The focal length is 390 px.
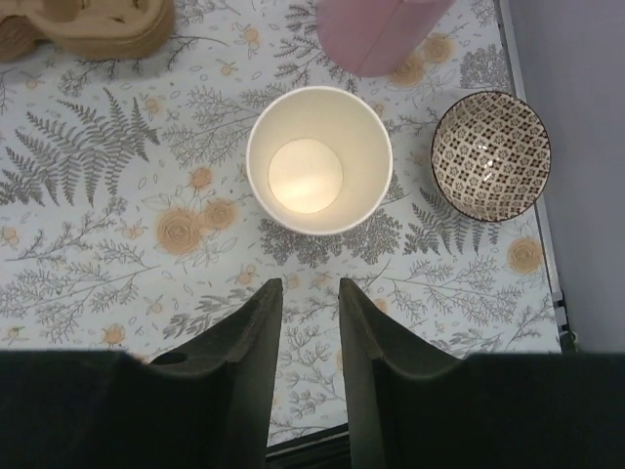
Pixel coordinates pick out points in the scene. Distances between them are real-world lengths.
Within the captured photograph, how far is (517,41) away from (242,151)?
12.93 inches

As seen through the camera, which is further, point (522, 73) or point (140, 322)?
point (522, 73)

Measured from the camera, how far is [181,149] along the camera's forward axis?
368mm

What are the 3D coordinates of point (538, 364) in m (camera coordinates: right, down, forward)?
(0.020, 0.011, 0.034)

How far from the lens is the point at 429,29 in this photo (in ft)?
1.006

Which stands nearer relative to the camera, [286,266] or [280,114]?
[280,114]

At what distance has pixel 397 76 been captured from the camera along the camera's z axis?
390mm

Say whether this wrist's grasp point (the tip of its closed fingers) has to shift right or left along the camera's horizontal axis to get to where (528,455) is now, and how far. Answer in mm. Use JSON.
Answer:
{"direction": "right", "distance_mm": 18}

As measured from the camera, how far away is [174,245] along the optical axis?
0.371 meters

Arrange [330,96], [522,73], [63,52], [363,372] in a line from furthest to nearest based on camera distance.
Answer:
[522,73] → [63,52] → [330,96] → [363,372]

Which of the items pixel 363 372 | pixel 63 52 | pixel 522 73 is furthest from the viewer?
pixel 522 73

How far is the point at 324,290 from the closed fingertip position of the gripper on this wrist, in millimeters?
245

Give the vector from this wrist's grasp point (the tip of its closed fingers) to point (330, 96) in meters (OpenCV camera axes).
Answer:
(0.012, -0.105, 0.082)

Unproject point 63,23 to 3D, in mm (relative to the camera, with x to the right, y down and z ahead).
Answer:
(-186, -160, 283)

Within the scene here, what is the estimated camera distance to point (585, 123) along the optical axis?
378 millimetres

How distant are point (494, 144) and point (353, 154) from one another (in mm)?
191

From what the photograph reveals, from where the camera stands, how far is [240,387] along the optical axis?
0.068 m

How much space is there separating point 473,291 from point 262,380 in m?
0.366

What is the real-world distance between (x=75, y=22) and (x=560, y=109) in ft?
1.496

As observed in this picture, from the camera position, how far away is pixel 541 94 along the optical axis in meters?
0.421

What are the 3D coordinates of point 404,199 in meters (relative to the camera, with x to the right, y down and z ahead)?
(0.095, -0.040, 0.397)

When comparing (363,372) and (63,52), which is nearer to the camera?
(363,372)

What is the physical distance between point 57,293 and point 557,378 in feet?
1.383

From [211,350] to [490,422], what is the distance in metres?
0.062

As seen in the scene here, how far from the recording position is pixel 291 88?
378mm

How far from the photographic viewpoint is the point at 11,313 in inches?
13.99

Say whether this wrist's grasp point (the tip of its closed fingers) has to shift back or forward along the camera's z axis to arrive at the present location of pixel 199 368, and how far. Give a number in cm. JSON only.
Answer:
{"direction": "back", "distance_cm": 8.4}
